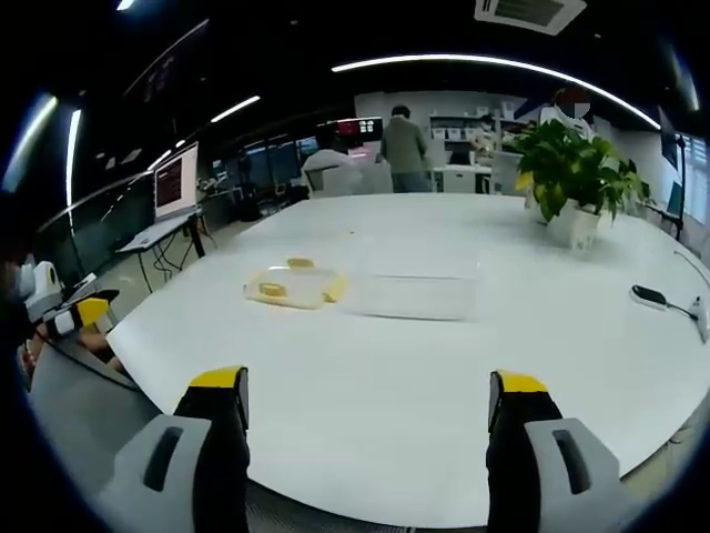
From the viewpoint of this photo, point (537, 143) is 38 cm away.
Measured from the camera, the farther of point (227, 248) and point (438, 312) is point (227, 248).
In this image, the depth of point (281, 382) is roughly 23 cm.
